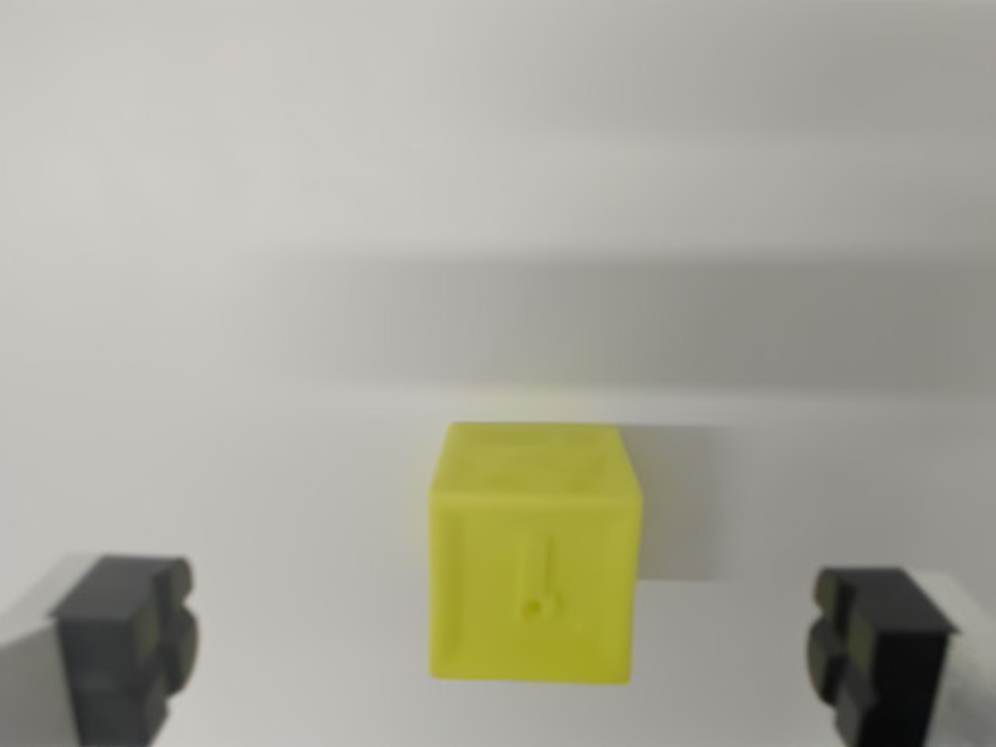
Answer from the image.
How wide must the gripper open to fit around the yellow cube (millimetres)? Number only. 52
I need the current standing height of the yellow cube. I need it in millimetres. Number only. 53
